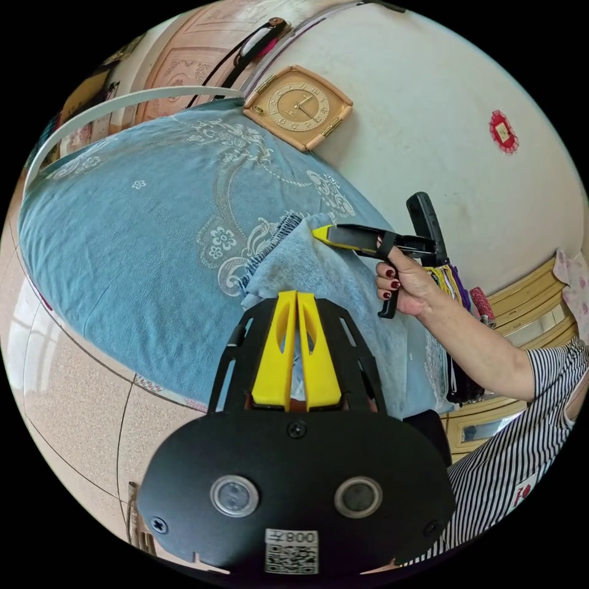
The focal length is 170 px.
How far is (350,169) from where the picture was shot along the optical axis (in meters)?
0.771

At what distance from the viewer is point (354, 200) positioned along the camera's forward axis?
0.723 m

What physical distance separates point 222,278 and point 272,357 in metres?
0.180

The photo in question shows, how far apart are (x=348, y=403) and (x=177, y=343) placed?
18.5 centimetres

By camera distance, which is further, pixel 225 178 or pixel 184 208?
pixel 225 178

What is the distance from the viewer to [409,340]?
0.524m

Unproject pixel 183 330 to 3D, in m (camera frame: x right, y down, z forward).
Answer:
(-0.130, 0.034, 0.170)

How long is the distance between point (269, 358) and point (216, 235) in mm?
233

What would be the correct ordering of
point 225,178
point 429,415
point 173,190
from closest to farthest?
point 173,190 → point 225,178 → point 429,415

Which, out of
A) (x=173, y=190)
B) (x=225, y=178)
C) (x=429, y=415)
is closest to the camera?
(x=173, y=190)

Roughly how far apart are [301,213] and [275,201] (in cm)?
7.7

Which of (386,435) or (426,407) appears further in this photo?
(426,407)

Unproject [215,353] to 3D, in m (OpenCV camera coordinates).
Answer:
(-0.097, 0.062, 0.184)

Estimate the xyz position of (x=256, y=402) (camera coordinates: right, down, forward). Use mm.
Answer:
(-17, 41, 62)

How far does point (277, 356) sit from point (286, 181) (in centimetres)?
50.3

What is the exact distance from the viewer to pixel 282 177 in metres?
0.423

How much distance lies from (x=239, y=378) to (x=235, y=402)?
0.036ft

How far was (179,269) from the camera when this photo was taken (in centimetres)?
18.7

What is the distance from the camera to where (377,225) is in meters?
0.768

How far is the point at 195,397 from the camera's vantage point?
6.47 inches

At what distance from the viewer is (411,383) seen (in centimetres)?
43.8

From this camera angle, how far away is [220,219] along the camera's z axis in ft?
0.829

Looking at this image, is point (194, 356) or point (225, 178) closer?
point (194, 356)
